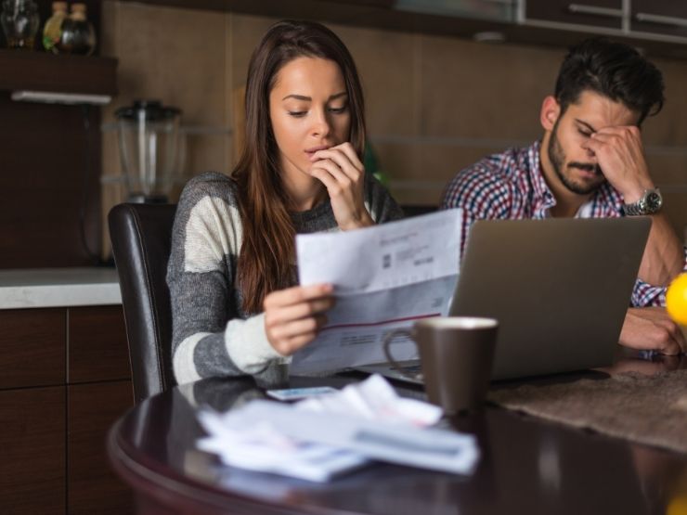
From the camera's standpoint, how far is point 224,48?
2908 mm

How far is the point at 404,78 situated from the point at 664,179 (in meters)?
1.27

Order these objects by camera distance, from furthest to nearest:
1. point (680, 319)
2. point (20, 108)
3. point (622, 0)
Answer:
point (622, 0), point (20, 108), point (680, 319)

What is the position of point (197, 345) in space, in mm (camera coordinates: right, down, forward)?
(-196, 118, 1262)

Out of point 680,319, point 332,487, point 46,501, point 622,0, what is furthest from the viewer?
point 622,0

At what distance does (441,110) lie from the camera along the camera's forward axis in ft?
10.9

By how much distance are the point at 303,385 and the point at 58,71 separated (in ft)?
5.50

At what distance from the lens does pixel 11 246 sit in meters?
2.62

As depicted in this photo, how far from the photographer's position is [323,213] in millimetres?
1700

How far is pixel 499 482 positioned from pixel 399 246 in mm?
335

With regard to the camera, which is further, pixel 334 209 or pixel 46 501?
pixel 46 501

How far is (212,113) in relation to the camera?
2904 millimetres

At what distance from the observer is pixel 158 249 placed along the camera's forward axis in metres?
1.56

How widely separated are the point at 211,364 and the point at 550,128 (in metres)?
1.32

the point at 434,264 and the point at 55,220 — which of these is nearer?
the point at 434,264

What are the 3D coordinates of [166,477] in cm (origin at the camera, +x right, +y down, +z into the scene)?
(-14, 17, 74)

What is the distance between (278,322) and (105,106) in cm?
188

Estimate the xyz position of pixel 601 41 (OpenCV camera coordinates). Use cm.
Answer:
(62, -52, 225)

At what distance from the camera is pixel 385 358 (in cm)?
118

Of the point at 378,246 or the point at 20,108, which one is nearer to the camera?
the point at 378,246

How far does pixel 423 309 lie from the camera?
3.64 feet

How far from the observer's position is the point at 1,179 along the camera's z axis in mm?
2598

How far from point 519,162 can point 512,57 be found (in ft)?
4.33
